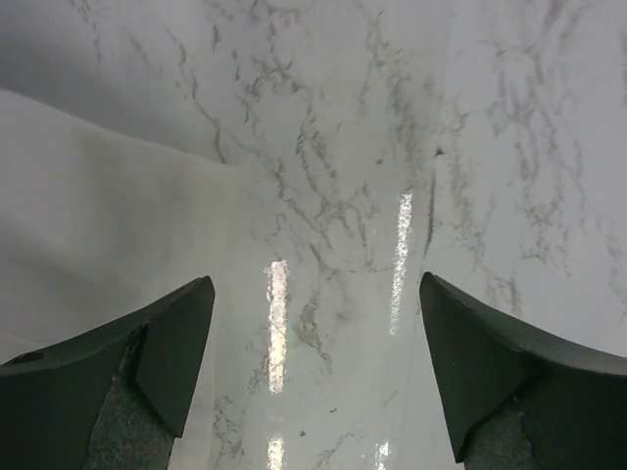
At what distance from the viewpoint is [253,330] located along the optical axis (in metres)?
0.203

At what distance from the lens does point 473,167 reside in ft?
0.738

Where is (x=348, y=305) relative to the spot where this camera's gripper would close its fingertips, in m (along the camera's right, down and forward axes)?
(0.018, 0.021, 0.070)

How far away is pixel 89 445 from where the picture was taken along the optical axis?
7.0cm

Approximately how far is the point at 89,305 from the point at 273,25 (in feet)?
0.493

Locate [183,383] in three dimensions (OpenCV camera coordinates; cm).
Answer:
(-4.1, 4.4, 11.5)

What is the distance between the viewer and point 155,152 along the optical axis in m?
0.166

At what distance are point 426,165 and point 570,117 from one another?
110mm

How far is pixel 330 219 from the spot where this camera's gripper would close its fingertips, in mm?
60

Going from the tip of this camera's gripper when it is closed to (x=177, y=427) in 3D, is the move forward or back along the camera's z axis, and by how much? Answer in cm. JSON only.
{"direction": "back", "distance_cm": 3.9}

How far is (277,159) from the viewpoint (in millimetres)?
185

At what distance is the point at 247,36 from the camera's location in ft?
0.548

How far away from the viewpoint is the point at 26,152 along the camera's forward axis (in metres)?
0.150

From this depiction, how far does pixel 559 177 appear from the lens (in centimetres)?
25.1

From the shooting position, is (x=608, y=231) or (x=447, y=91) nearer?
(x=447, y=91)

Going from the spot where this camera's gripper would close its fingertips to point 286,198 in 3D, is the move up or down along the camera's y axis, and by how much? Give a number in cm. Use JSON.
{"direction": "up", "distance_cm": 3.8}

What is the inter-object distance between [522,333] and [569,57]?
21.9 cm

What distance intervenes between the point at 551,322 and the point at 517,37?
0.199 metres

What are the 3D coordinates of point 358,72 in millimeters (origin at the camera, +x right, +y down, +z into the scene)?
(19, -80, 188)

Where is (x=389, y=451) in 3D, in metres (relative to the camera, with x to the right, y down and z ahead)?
(0.048, 0.147, 0.259)

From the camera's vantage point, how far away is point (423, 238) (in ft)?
0.740

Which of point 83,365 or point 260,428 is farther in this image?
point 260,428

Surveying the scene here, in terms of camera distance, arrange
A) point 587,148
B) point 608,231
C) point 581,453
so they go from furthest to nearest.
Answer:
1. point 608,231
2. point 587,148
3. point 581,453

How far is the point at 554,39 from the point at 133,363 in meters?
0.268

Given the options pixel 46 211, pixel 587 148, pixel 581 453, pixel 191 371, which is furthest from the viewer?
pixel 587 148

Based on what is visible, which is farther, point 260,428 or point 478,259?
point 478,259

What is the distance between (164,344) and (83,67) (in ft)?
0.391
